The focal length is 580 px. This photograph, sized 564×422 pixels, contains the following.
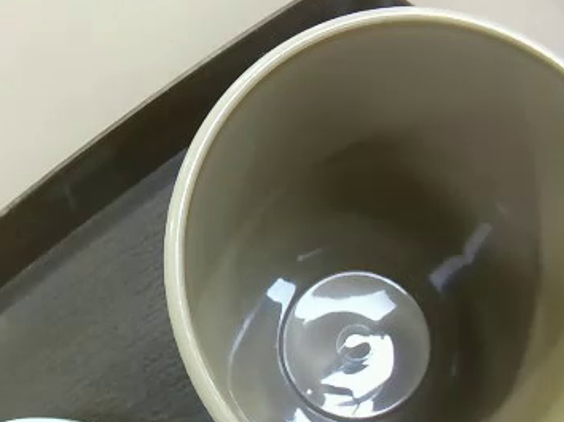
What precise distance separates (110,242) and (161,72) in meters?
0.087

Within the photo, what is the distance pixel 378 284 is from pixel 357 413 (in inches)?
1.93

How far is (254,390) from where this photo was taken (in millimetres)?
191

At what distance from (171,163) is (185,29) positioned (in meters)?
0.075

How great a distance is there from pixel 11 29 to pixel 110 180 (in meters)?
0.112

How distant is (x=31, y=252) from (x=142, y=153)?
6.6 centimetres

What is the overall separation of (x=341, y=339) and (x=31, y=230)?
14.0cm

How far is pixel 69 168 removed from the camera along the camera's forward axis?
24.2cm

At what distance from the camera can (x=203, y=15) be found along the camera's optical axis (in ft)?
0.933

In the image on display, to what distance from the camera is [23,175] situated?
246 mm

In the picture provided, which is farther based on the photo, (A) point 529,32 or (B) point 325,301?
(A) point 529,32

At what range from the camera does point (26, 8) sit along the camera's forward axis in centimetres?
28.1

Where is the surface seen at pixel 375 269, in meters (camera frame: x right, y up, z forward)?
(0.036, -0.022, 0.217)

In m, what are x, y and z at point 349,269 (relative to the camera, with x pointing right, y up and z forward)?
(0.026, -0.022, 0.216)

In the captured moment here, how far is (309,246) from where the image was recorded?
0.667 ft

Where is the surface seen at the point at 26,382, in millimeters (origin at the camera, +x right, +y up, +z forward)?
(-107, -72, 220)

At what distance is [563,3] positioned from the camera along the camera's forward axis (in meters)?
0.319

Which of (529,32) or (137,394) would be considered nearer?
(137,394)

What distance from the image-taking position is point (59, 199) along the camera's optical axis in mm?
240

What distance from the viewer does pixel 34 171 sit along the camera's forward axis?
247 mm
